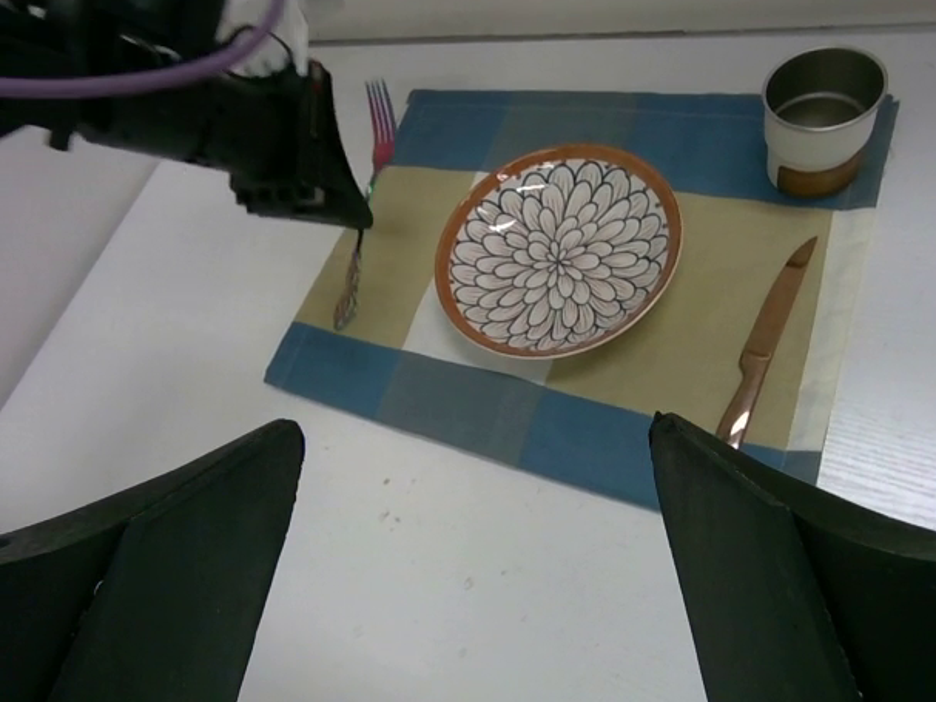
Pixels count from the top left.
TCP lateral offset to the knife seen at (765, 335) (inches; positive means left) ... -7.9
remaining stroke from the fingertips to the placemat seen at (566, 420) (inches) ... 6.8
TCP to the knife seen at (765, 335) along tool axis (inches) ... 8.1
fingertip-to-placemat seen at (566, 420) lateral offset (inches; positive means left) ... -2.3
